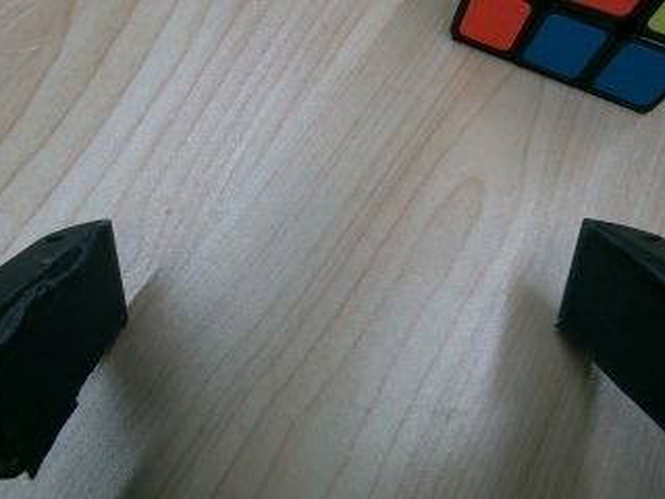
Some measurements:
> From the camera, how far is the cube @ <599, 42>?
(A) 11.0 centimetres
(B) 20.3 centimetres
(A)
> From the camera, how far is the spot at pixel <443, 221>?
(A) 5.8 centimetres
(B) 18.7 centimetres
(C) 10.4 centimetres
(D) 33.6 centimetres
(C)
> From the camera, how far is the spot at pixel <111, 404>?
(A) 8.5 centimetres
(B) 33.3 centimetres
(C) 16.8 centimetres
(A)
> From the camera, how far is the spot at pixel <250, 19>?
(A) 12.6 centimetres
(B) 8.0 centimetres
(A)
> From the camera, how far is the spot at pixel <555, 90>?
(A) 12.1 centimetres
(B) 19.7 centimetres
(A)
> From the camera, how far is the spot at pixel <416, 59>?
(A) 12.3 centimetres
(B) 8.0 centimetres
(A)
> Tell me: the spot at pixel <237, 406> or the spot at pixel <639, 80>, which is nearer the camera?
(A) the spot at pixel <237, 406>
(B) the spot at pixel <639, 80>
(A)
